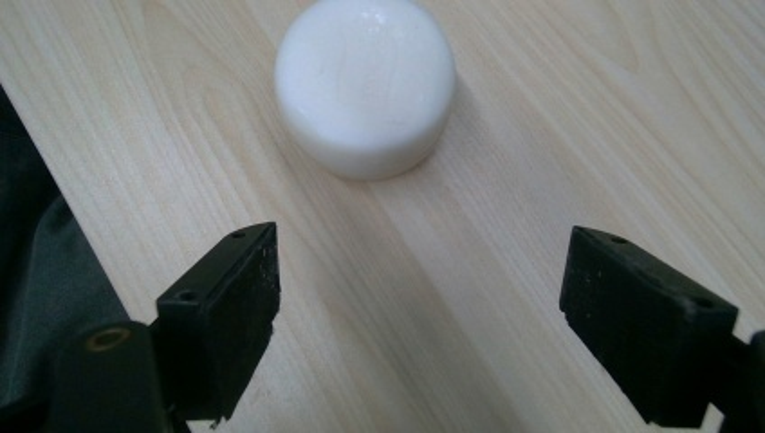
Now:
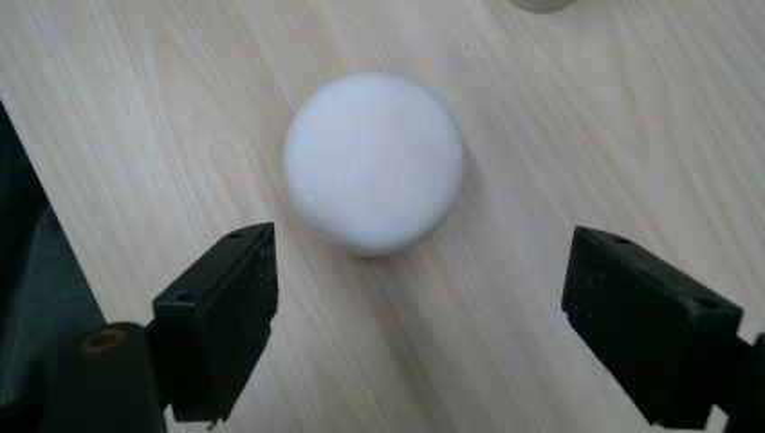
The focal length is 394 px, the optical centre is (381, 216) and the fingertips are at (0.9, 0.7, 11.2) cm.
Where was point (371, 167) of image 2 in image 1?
[361, 75]
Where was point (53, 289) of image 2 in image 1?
[55, 283]
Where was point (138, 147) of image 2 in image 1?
[133, 107]
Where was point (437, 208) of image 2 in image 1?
[432, 109]
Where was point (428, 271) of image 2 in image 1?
[432, 197]
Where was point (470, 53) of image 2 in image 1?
out of view
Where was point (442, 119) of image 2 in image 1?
[430, 26]
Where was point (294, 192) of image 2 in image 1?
[288, 109]
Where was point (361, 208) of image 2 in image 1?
[356, 115]
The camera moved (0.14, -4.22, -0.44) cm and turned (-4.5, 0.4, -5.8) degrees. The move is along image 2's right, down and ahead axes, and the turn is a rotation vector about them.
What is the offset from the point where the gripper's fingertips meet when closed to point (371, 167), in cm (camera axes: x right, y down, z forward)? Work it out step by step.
In image 1: (361, 75)
Lens distortion: small
Without the rotation = (361, 75) rotated by (4.5, -0.4, 5.8) degrees = (374, 38)
Parallax in y = 38 - 167 = -129 px
Pixels from centre = 38 - 216 = -178 px
Depth = (focal length * move down - pixels from centre * move ahead) / parallax = (394 * (-4.22) - (-178) * (-0.44)) / (-129) = (-1662.68 - 78.32) / (-129) = -1741 / (-129) = 13.5 cm
Right of the camera = (x - centre x) * depth / focal length = (371 - 381) * 13.5 / 394 = -0.3 cm
Down from the camera = (y - centre y) * depth / focal length = (167 - 216) * 13.5 / 394 = -1.7 cm
From the fingertips = (right, down, depth) - fingertips = (-0.3, -1.7, 13.5) - (0.9, 0.7, 11.2) = (-1.2, -2.4, 2.3) cm
Is that point where the fingertips would close? no
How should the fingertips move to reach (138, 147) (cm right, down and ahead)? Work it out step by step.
In image 1: (133, 107)
Lens distortion: small
Without the rotation = (133, 107) rotated by (4.5, -0.4, 5.8) degrees = (136, 47)
Parallax in y = 47 - 147 = -100 px
Pixels from centre = 47 - 216 = -169 px
Depth = (focal length * move down - pixels from centre * move ahead) / parallax = (394 * (-4.22) - (-169) * (-0.44)) / (-100) = (-1662.68 - 74.36) / (-100) = -1737.04 / (-100) = 17.4 cm
Right of the camera = (x - centre x) * depth / focal length = (138 - 381) * 17.4 / 394 = -10.7 cm
Down from the camera = (y - centre y) * depth / focal length = (147 - 216) * 17.4 / 394 = -3.0 cm
From the fingertips = (right, down, depth) - fingertips = (-10.7, -3.0, 17.4) - (0.9, 0.7, 11.2) = (-11.6, -3.7, 6.2) cm
Is that point where the fingertips would close? no
